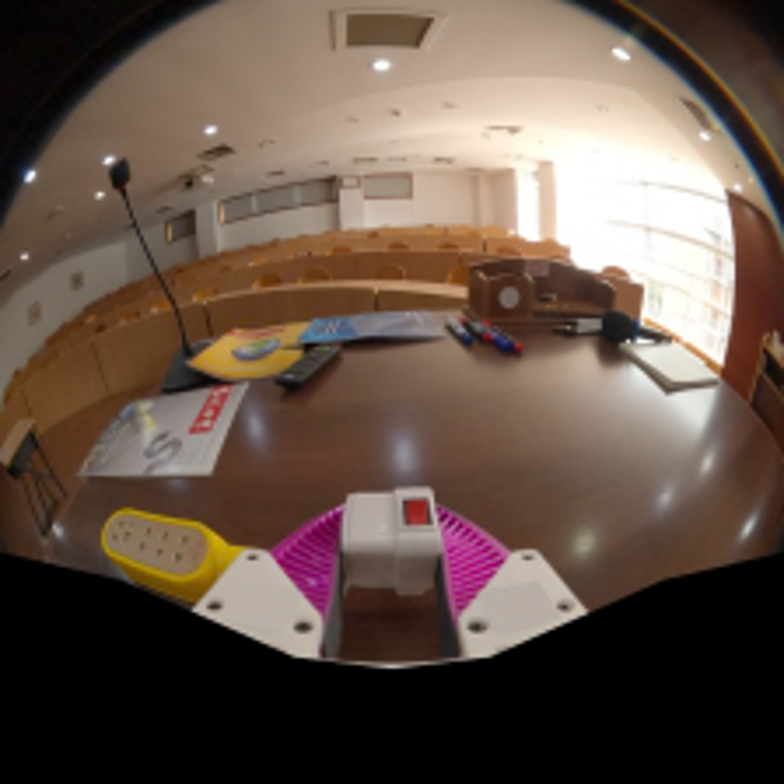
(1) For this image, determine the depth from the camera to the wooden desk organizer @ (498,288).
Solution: Roughly 61.6cm.
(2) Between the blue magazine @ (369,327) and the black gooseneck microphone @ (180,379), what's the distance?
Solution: Roughly 38.8cm.
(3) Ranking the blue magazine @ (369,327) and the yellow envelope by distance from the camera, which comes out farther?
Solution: The blue magazine.
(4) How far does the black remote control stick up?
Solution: Roughly 2.0cm.
